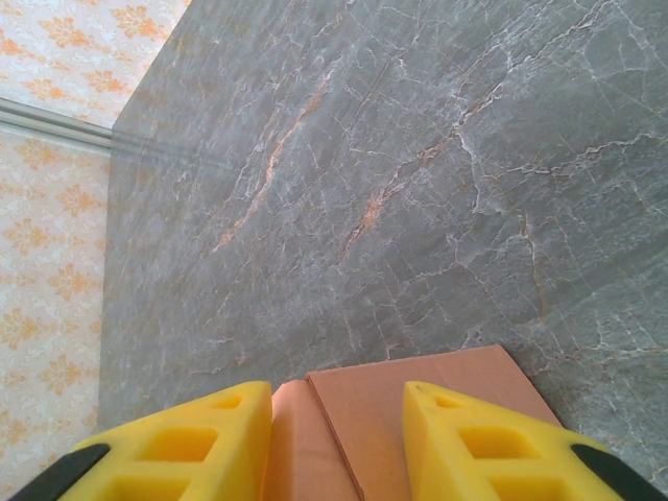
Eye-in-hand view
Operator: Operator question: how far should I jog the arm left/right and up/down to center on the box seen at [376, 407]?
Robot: Right by 0.4in and down by 0.3in.
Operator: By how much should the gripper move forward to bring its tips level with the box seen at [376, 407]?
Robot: ~0.2in.
